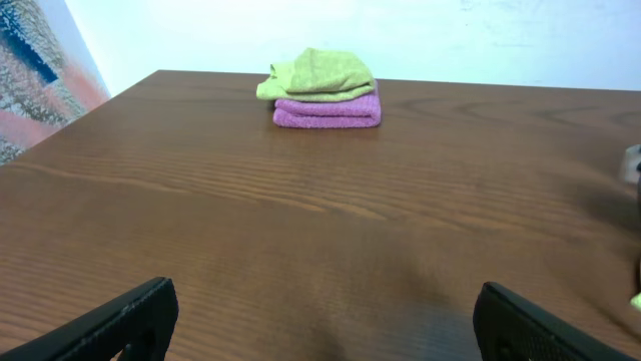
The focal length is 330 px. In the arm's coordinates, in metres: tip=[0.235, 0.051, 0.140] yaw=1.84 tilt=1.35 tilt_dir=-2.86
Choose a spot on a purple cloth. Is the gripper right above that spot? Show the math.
Purple cloth: pixel (355, 113)
Spot straight below the gripper: below the picture
Error right in the picture ≈ 0.039 m
Error up in the picture ≈ 0.347 m
Picture right, in the arm's axes = (cos(yaw), sin(yaw)) = (cos(1.84), sin(1.84)) = (-0.266, 0.964)
Picture up, in the arm's axes = (-sin(yaw), cos(yaw)) = (-0.964, -0.266)
Move = error right × picture right + error up × picture up = 0.039 × (-0.266, 0.964) + 0.347 × (-0.964, -0.266) = (-0.345, -0.055) m
Target = tip + move = (0.235, 0.051) + (-0.345, -0.055) = (-0.110, -0.004) m
Distance to move = √((-0.345)² + (-0.055)²) = 0.349 m
Lined up (within 0.02 m)? 0.349 ≥ 0.02, so no
